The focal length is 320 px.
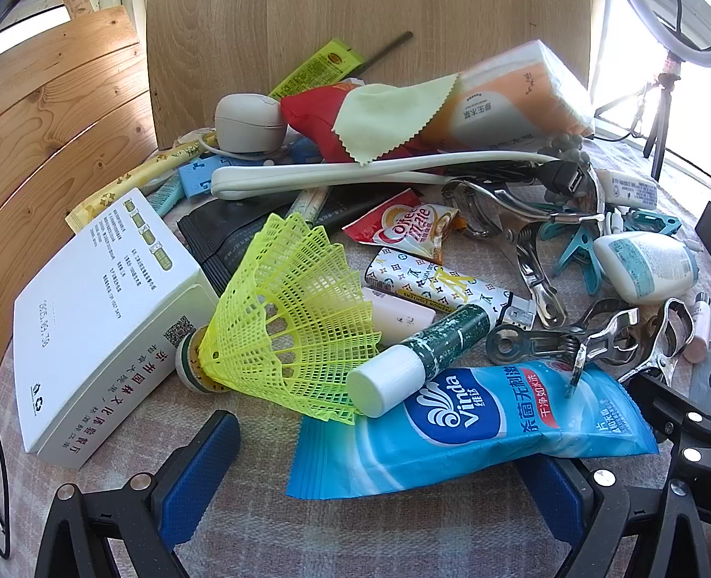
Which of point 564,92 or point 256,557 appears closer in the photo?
point 256,557

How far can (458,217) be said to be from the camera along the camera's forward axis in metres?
0.19

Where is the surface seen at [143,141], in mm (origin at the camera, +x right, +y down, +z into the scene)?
(-278, -199, 311)

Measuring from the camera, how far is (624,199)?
0.18m

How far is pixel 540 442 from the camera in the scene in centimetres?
7.1

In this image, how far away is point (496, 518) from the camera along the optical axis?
83 mm

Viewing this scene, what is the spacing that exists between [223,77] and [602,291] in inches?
19.38

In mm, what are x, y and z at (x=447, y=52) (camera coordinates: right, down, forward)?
(102, -286, 286)

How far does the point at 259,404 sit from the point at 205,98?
1.476ft

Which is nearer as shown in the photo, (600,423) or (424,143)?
(600,423)

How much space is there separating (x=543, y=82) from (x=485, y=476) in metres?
0.23

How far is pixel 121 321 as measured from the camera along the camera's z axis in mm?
121

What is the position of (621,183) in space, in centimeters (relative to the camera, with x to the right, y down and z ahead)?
(20.9, -9.2, 17.5)

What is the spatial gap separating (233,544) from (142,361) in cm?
9.4

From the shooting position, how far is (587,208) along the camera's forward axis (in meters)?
0.17

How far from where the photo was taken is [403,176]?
0.650 ft

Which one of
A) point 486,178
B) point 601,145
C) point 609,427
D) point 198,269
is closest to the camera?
point 609,427

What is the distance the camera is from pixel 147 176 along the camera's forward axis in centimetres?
24.9

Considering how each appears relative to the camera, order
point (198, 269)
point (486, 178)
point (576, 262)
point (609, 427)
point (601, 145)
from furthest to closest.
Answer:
point (601, 145) > point (486, 178) > point (576, 262) > point (198, 269) > point (609, 427)

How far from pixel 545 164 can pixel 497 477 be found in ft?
0.64

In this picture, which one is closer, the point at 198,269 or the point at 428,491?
the point at 428,491

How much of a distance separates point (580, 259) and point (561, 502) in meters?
0.15

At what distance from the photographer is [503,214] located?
16.2 cm
